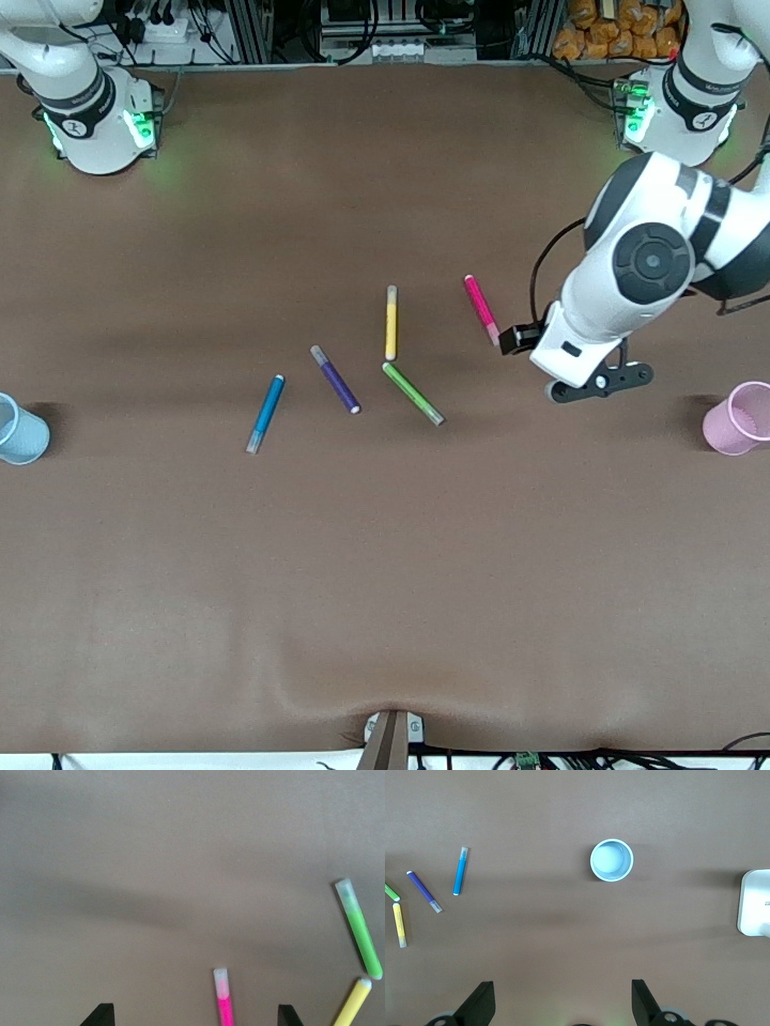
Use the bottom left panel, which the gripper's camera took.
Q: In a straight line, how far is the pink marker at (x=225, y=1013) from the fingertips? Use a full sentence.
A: Measured from the fingertips, the pink marker at (x=225, y=1013) is 19.1 cm away.
